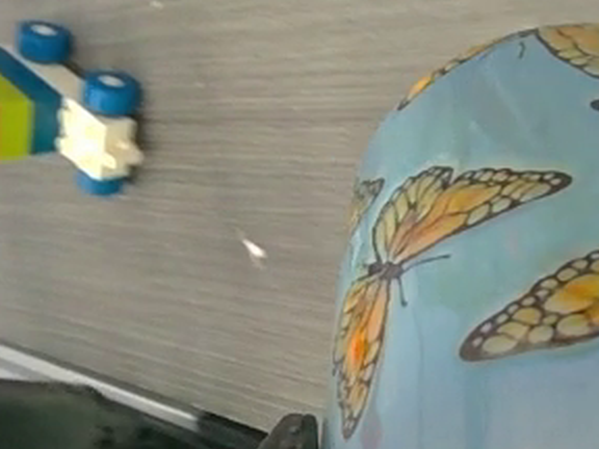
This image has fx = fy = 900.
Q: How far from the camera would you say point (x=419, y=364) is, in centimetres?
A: 9.5 centimetres
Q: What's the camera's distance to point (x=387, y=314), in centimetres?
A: 10.7 centimetres
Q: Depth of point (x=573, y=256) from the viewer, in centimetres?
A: 9.7 centimetres
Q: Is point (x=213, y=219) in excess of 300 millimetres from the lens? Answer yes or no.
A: yes
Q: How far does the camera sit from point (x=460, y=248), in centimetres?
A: 10.7 centimetres
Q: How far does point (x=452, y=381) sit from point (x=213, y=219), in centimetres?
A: 38.0 centimetres
